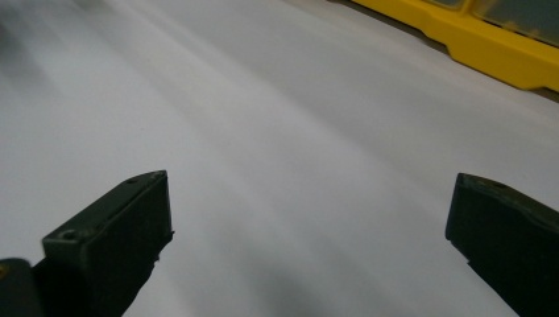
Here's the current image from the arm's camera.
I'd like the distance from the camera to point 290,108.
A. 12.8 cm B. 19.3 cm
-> B
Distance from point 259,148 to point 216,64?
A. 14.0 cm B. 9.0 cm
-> B
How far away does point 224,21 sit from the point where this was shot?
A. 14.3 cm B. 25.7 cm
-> B
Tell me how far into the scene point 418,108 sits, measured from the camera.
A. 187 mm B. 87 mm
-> A
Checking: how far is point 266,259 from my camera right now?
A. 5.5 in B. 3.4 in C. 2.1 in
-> A
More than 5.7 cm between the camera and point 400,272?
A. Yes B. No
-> A
